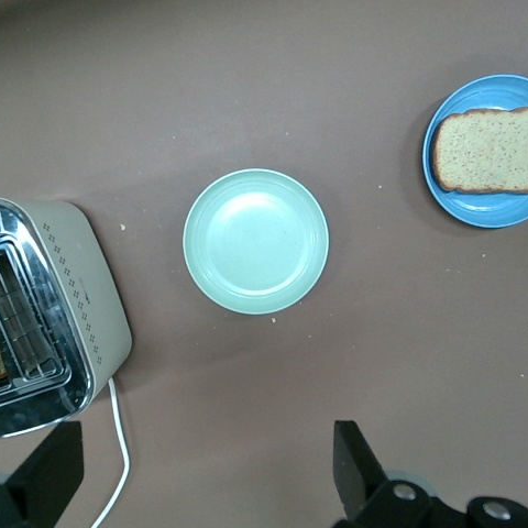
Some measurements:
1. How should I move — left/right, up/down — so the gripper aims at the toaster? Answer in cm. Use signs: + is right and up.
[-20.1, +5.0]
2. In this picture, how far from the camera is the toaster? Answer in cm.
43.0
